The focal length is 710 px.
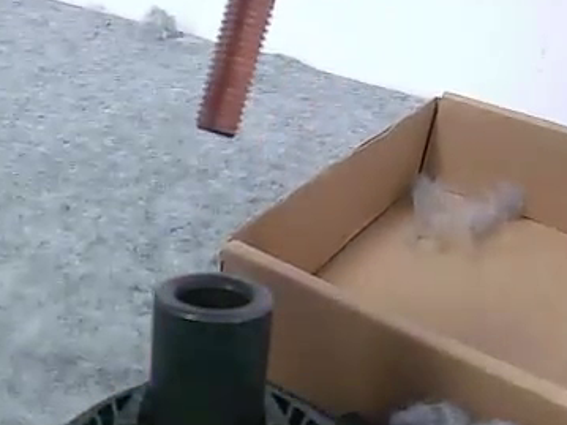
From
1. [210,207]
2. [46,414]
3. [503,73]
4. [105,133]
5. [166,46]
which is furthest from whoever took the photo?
[166,46]

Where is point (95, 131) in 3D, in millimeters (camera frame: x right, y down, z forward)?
(-95, -41, 360)

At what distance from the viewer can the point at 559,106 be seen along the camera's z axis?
398mm

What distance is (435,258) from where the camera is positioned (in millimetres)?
274

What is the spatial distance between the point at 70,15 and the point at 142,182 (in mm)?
270

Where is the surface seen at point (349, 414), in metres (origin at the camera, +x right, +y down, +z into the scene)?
(0.017, 0.053, 0.185)

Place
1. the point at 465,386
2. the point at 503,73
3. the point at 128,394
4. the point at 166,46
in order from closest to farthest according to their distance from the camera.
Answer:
the point at 128,394
the point at 465,386
the point at 503,73
the point at 166,46

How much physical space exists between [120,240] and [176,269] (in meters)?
0.029

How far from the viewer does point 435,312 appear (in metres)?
0.246

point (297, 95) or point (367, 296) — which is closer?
point (367, 296)

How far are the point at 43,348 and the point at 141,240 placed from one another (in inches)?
2.79

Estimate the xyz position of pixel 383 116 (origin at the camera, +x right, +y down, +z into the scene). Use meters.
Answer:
(0.056, -0.054, 0.410)

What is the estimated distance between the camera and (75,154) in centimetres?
33.7

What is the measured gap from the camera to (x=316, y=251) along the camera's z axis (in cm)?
25.6

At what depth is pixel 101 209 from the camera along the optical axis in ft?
0.972

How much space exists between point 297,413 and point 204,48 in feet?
1.317

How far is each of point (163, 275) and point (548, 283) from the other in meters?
0.142

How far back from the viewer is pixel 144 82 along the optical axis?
0.424 m

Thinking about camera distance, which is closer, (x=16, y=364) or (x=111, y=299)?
(x=16, y=364)

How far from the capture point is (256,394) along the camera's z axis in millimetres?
111

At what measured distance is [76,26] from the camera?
510mm

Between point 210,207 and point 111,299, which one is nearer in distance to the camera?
point 111,299

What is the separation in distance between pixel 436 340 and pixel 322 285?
3.2cm
